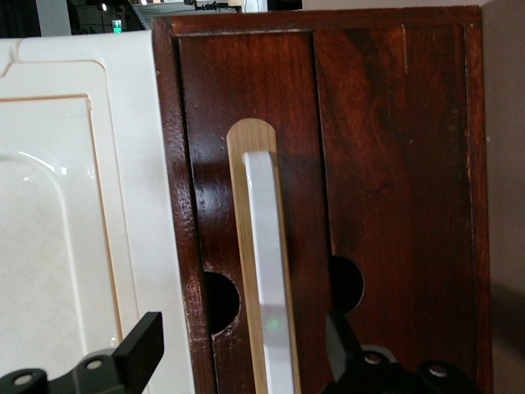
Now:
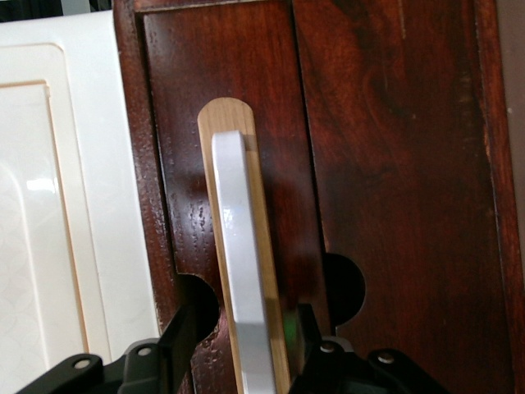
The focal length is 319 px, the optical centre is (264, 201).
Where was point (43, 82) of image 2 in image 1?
[85, 96]
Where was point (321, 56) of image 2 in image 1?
[336, 85]
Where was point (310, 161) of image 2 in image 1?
[322, 176]
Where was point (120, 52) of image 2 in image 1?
[157, 72]
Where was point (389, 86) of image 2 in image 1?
[392, 114]
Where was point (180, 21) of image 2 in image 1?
[213, 47]
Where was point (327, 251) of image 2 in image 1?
[333, 254]
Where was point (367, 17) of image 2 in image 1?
[376, 53]
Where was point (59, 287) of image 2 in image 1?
[96, 282]
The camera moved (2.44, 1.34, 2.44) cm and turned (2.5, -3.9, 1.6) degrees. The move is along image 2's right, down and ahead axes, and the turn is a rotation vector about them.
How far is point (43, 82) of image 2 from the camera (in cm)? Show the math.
In image 1: (85, 96)
Lens distortion: small
Without the rotation = (85, 96) rotated by (-2.5, 3.9, -1.6) degrees = (112, 119)
Parallax in x = 112 - 43 = 69 px
Pixels from centre = 112 - 264 = -152 px
Depth = (focal length · move right - pixels from centre · move ahead) / parallax = (319 · 2.44 - (-152) · 2.44) / 69 = (778.36 - (-370.88)) / 69 = 1149.24 / 69 = 16.7 cm
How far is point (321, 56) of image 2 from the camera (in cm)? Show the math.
In image 1: (336, 85)
Lens distortion: small
Without the rotation = (336, 85) rotated by (-2.5, 3.9, -1.6) degrees = (355, 96)
Parallax in y = 96 - 56 = 40 px
Pixels from centre = 96 - 201 = -105 px
Depth = (focal length · move down - pixels from centre · move ahead) / parallax = (319 · 1.34 - (-105) · 2.44) / 40 = (427.46 - (-256.2)) / 40 = 683.66 / 40 = 17.1 cm
